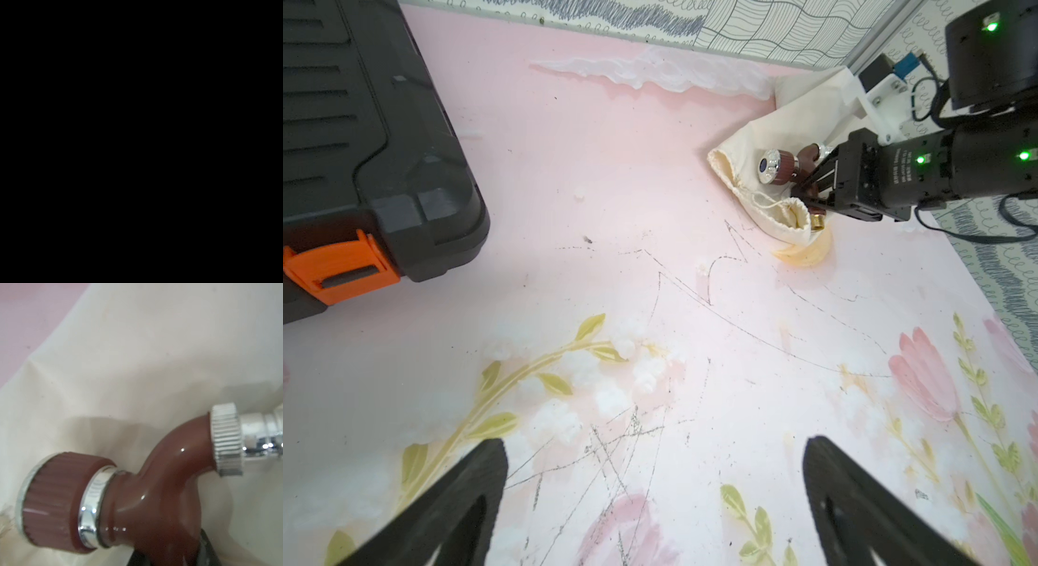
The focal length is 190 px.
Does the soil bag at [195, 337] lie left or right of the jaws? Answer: right
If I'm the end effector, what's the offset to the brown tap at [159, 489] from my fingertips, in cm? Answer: left by 0cm, up by 4cm, back by 1cm
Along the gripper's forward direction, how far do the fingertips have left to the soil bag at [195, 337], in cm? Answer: ~5cm
